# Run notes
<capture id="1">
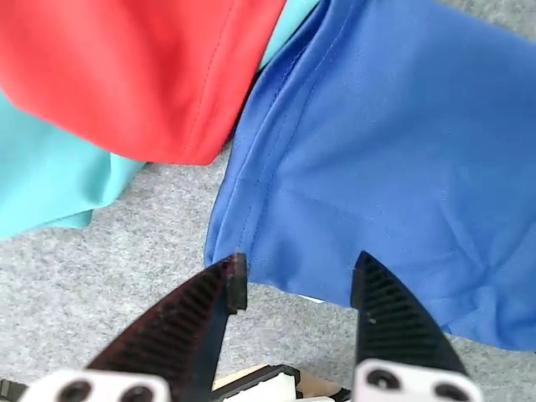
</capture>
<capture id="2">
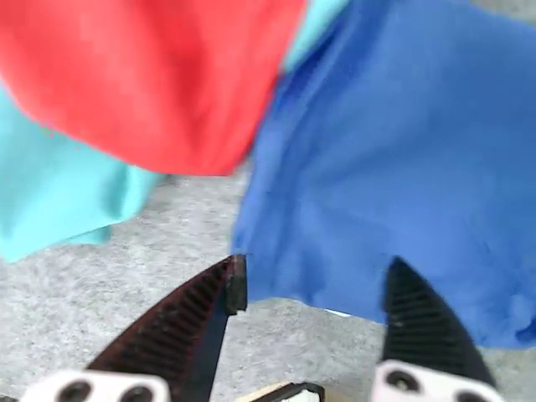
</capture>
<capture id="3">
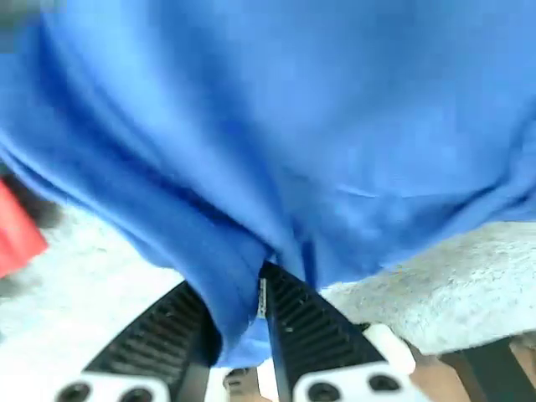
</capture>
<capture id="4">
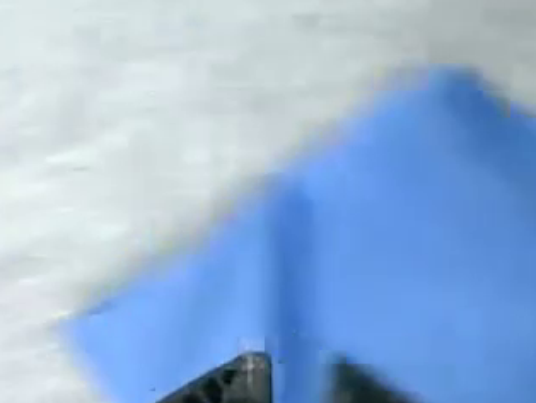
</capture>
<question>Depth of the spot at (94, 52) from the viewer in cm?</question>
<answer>24.9</answer>
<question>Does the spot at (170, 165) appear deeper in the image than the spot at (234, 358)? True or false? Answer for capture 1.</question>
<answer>false</answer>
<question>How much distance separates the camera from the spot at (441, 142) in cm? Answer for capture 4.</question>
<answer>24.4</answer>
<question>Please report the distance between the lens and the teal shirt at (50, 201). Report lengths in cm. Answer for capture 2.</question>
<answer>14.1</answer>
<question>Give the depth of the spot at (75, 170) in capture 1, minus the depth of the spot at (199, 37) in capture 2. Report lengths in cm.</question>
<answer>2.7</answer>
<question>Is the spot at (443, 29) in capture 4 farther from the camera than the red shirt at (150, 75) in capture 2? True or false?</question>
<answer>true</answer>
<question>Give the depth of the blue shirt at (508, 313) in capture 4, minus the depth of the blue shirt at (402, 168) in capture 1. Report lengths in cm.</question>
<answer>6.5</answer>
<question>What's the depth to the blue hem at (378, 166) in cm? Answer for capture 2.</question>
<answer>17.0</answer>
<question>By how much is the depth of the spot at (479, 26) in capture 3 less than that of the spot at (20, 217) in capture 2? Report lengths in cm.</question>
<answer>2.5</answer>
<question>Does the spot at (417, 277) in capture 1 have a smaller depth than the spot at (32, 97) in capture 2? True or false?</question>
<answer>false</answer>
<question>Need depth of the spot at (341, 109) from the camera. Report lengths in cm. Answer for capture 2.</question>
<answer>15.8</answer>
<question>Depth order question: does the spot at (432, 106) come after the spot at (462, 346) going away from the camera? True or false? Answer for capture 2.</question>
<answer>true</answer>
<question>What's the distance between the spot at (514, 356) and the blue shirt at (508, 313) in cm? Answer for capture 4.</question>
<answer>1.4</answer>
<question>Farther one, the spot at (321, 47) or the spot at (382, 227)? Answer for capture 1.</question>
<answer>spot at (382, 227)</answer>
